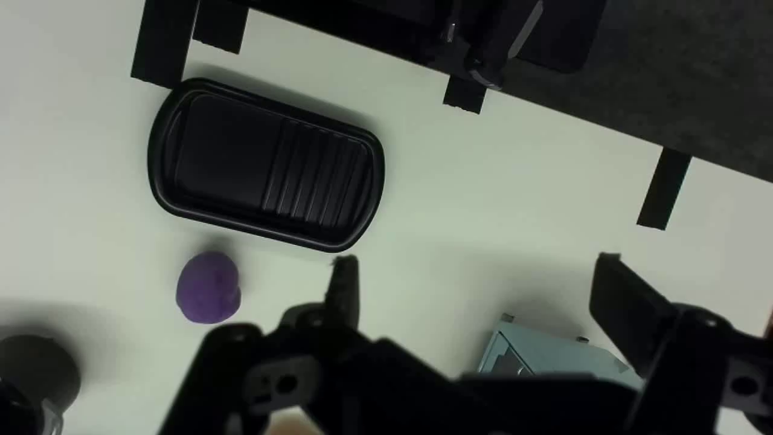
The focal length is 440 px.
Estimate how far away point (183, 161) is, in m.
0.497
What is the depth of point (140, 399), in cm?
57.2
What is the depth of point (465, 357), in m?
0.637
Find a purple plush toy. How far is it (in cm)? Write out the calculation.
Location: (208, 284)
Endpoints: (208, 252), (208, 323)
Apparent size = 323 - 252 = 71 px
Physical size ~ 7.9 cm
Distance = focal length * physical size / apparent size = 440 * 7.9 / 71 = 49.0 cm
